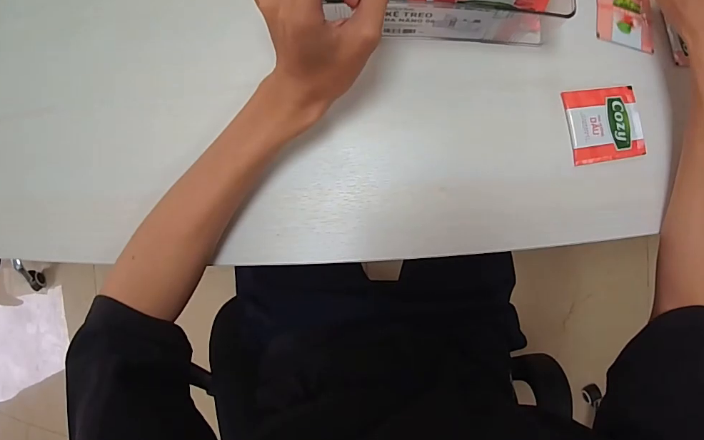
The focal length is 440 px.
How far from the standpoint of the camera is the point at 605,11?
12.78 inches

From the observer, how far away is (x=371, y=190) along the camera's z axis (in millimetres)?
340

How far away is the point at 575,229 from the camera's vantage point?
1.094ft

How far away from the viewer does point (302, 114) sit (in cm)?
29.0

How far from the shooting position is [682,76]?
32.3cm

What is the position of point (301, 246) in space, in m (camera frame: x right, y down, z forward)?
(-0.040, 0.021, 0.345)

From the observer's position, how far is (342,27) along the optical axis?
0.242 meters

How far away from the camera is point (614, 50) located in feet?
1.080

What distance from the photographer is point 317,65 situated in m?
0.253

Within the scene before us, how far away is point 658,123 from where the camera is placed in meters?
0.327

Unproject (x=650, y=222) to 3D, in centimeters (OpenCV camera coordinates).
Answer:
(26.5, 0.8, 33.0)

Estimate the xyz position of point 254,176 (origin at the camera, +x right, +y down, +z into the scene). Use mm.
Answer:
(-71, -30, 311)
